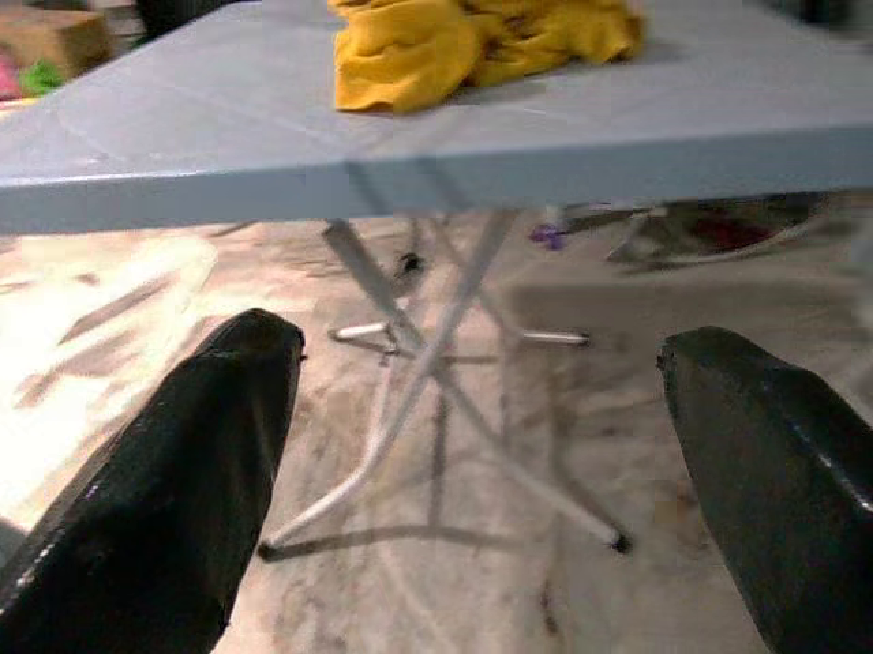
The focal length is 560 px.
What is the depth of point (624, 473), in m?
0.964
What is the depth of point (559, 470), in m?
0.981
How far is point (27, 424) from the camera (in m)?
1.202
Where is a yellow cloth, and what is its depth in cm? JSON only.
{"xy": [404, 53], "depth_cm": 39.9}
